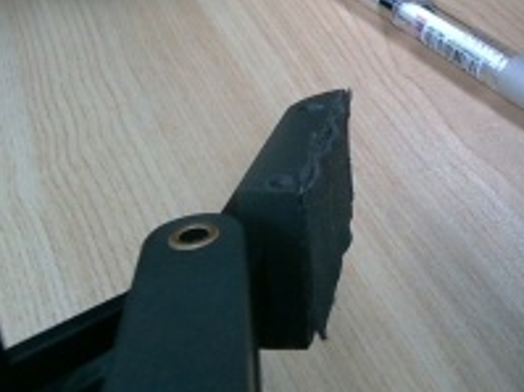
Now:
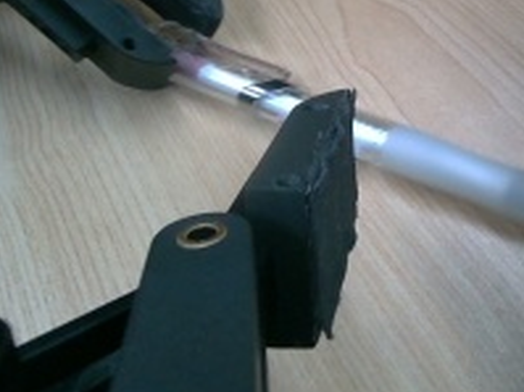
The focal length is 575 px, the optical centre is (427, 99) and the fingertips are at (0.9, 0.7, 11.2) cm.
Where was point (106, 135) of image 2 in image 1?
[137, 145]
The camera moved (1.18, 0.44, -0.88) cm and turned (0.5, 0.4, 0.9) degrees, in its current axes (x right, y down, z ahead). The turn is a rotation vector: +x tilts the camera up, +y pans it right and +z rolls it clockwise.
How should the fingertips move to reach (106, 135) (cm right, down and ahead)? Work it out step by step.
Match in image 1: (137, 145)
Lens distortion: small
Without the rotation = (137, 145) rotated by (-0.5, -0.4, -0.9) degrees = (133, 155)
Shift in x = 133 - 106 = 27 px
Pixels from centre = 133 - 427 = -294 px
Depth = (focal length * move right - pixels from centre * move ahead) / shift = (575 * 1.18 - (-294) * (-0.88)) / 27 = (678.5 - 258.72) / 27 = 419.78 / 27 = 15.5 cm
Right of the camera = (x - centre x) * depth / focal length = (106 - 427) * 15.5 / 575 = -8.7 cm
Down from the camera = (y - centre y) * depth / focal length = (135 - 99) * 15.5 / 575 = 1.0 cm
Offset = (right, down, depth) - fingertips = (-8.7, 1.0, 15.5) - (0.9, 0.7, 11.2) = (-9.6, 0.3, 4.3) cm
Between the fingers? no
